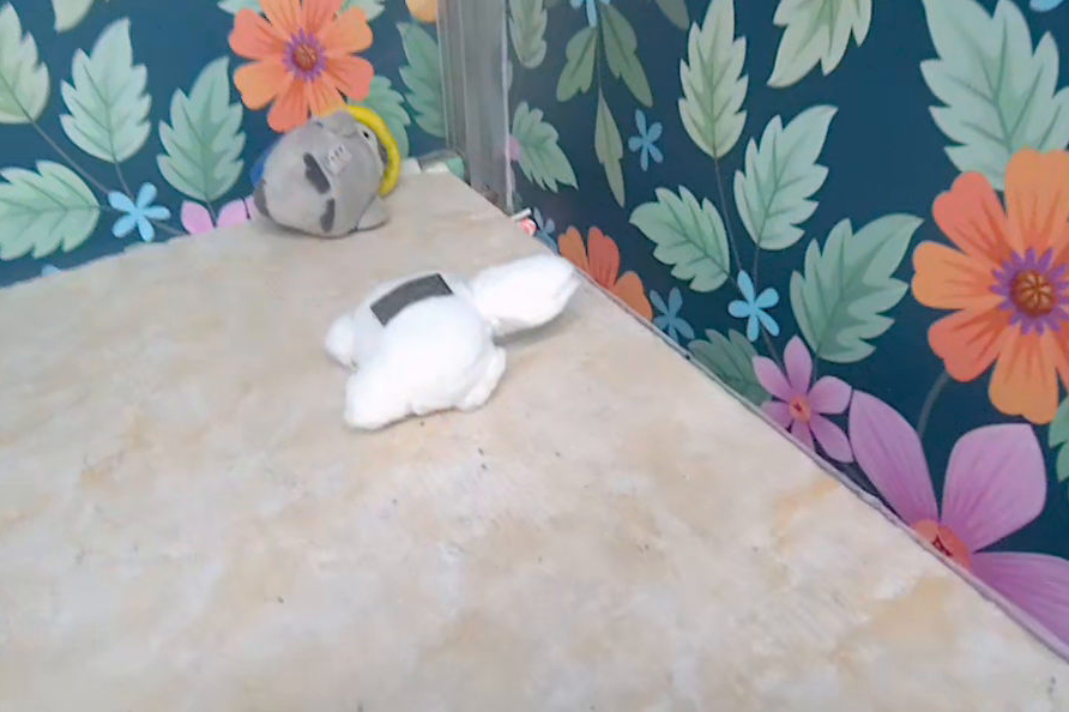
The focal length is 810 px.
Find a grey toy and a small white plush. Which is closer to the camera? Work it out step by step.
Grey toy: pixel (331, 169), depth ≈ 44.4 cm
Small white plush: pixel (420, 349), depth ≈ 32.7 cm
Depths: 32.7 < 44.4
Closer to the camera: small white plush
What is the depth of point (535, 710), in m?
0.237
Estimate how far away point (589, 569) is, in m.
0.276
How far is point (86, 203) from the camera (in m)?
0.460
